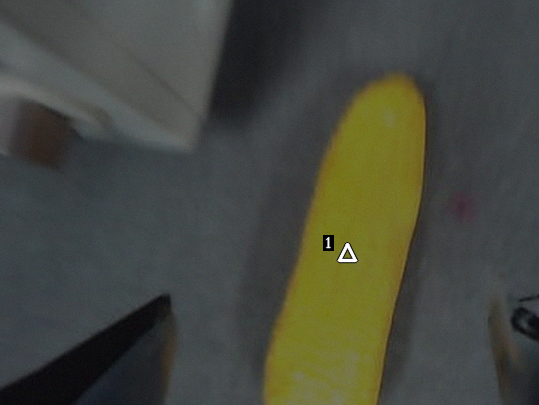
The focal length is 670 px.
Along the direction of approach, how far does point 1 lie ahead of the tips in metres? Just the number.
0.087
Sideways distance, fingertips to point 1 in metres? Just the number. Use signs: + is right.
+0.004
